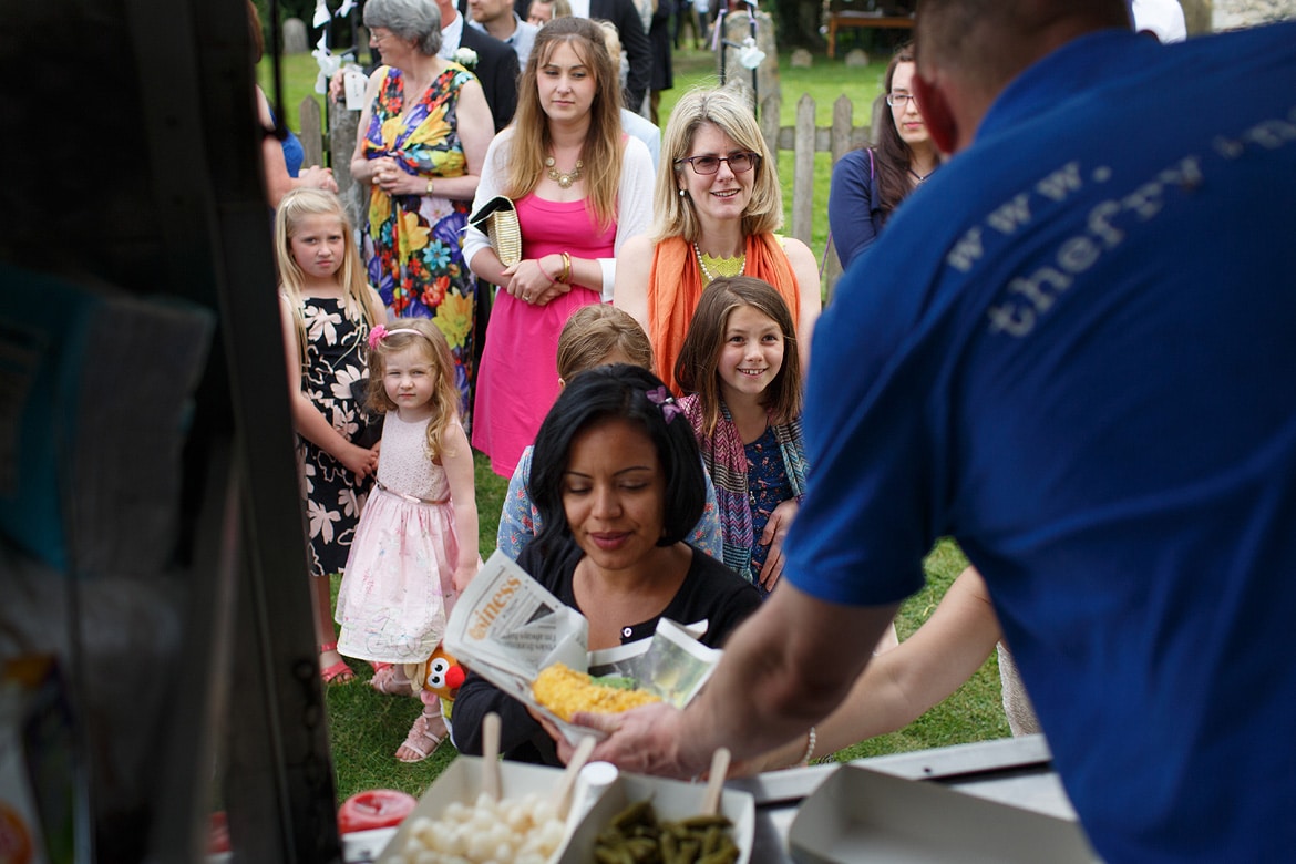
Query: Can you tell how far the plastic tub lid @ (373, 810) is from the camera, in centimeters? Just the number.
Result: 244.7
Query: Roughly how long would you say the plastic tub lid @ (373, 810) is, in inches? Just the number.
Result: 4.1
